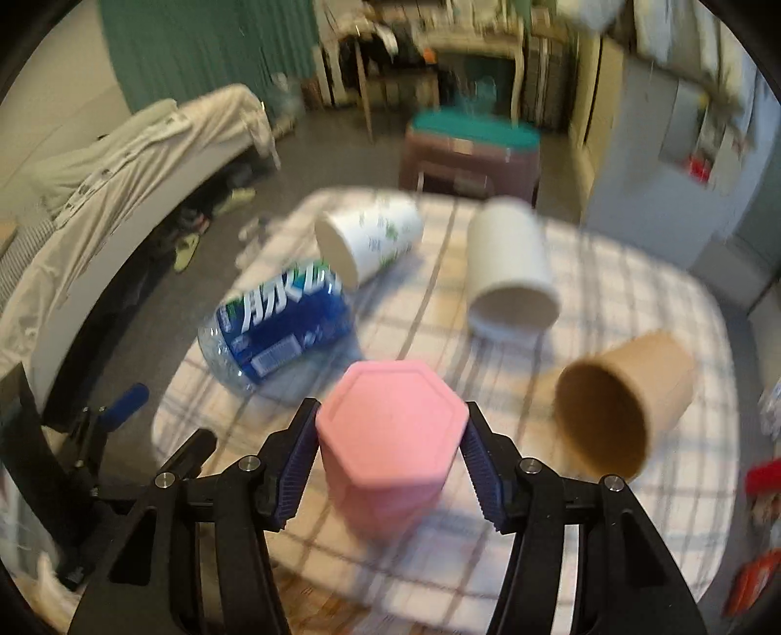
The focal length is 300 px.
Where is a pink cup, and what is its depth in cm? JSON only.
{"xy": [391, 424], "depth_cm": 9.6}
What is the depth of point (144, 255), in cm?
113.0
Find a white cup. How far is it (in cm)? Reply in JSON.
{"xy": [361, 239], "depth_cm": 22.9}
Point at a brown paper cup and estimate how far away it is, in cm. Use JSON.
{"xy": [616, 402], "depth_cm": 18.4}
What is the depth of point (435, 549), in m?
0.15
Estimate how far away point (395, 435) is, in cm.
9.4
